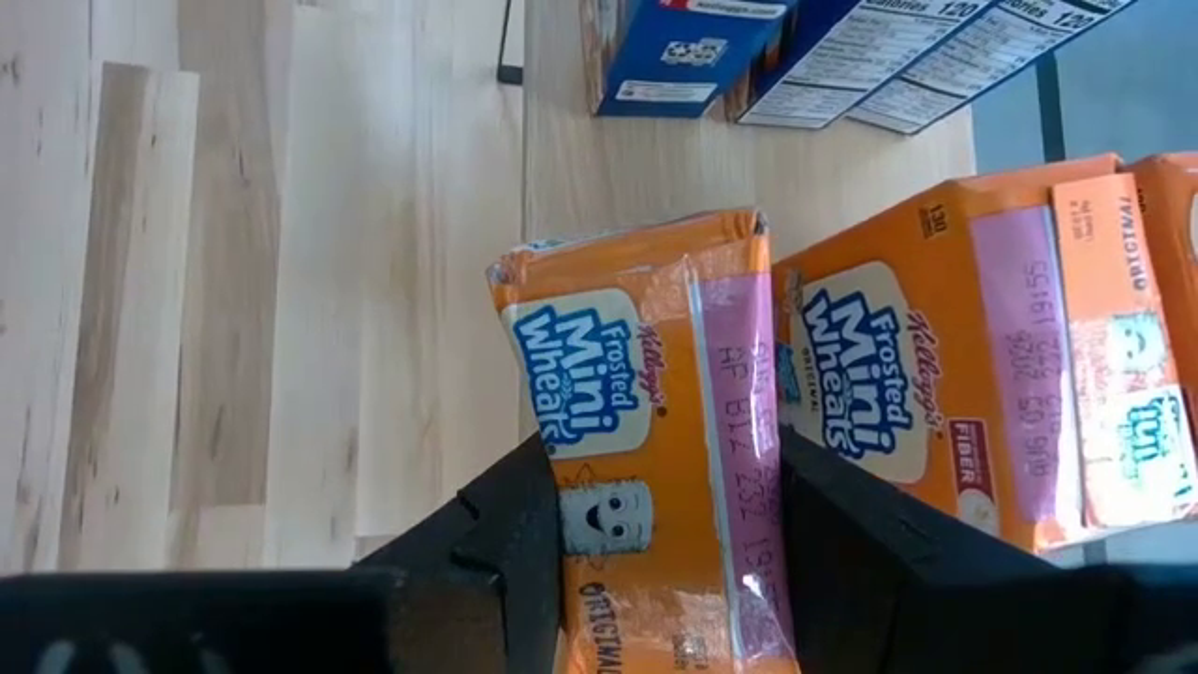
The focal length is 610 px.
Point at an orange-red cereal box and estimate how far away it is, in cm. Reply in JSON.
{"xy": [633, 307], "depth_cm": 8.2}
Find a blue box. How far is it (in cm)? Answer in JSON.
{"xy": [843, 49], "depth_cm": 18.4}
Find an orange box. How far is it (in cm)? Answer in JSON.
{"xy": [966, 311], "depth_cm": 11.3}
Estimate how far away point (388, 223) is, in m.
0.344
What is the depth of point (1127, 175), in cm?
11.5
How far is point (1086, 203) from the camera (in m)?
0.110
